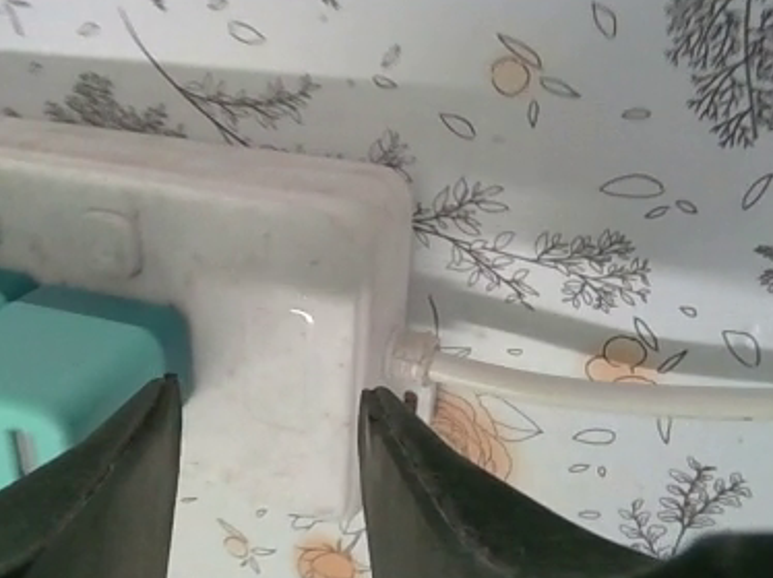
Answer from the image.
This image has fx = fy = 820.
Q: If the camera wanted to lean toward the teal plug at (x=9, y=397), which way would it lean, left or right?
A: Left
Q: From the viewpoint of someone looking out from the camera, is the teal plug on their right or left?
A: Left
